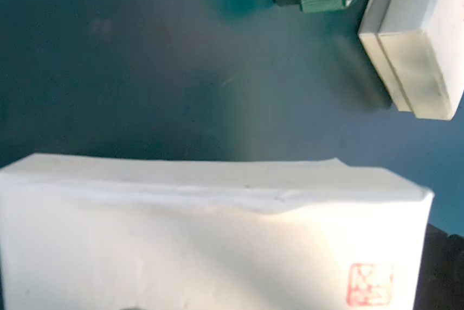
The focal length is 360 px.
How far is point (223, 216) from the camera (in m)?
0.066
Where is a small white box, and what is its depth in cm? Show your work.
Position in the image: (208, 290)
Opposite edges: (5, 307), (412, 307)
Size in the image = 412 - 5 = 407 px
Real size ~ 7.9 cm
Distance = focal length * real size / size in the image = 360 * 7.9 / 407 = 7.0 cm
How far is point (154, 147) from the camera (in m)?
0.126
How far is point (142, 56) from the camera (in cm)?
11.5
